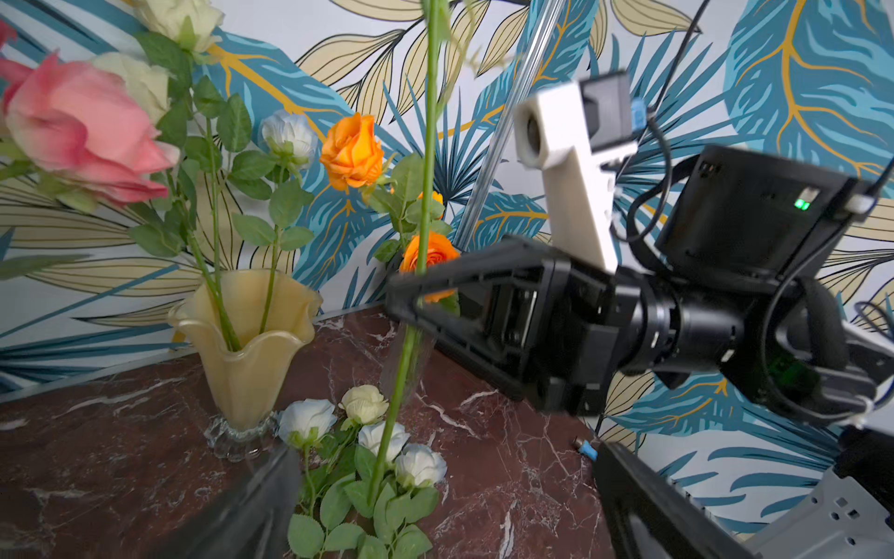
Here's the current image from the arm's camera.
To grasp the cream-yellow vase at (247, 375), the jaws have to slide left.
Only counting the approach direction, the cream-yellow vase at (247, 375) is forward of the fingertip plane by 20 cm.
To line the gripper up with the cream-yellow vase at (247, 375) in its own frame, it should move 22 cm to the left and 16 cm down.
